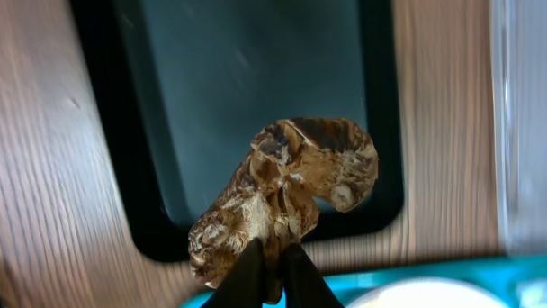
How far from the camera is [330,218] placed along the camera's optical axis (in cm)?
23.8

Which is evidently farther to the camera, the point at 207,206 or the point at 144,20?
the point at 207,206

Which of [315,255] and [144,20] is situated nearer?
[144,20]

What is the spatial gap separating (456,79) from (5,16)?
330 millimetres

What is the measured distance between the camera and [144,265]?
0.249 meters

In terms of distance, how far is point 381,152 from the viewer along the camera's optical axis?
0.227m

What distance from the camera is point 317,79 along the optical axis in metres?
0.214

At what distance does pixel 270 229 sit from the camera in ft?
0.297

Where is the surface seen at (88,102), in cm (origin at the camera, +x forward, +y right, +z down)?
(21.9, -14.0, -3.9)

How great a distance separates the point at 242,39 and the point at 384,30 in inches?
4.02

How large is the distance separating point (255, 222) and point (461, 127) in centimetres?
20.3

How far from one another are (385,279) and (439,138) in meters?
0.126

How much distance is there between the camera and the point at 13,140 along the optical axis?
22.6cm

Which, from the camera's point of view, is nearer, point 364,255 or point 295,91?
point 295,91

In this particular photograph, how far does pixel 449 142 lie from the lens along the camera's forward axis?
0.741 feet

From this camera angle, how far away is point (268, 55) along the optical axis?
211 mm

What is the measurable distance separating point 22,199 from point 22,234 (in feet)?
0.103

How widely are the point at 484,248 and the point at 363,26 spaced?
0.687 feet

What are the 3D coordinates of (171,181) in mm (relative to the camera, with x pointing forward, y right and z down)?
(232, -81, 22)

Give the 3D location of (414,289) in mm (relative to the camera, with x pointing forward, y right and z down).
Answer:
(244, 118, 114)

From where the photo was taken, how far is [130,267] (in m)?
0.249
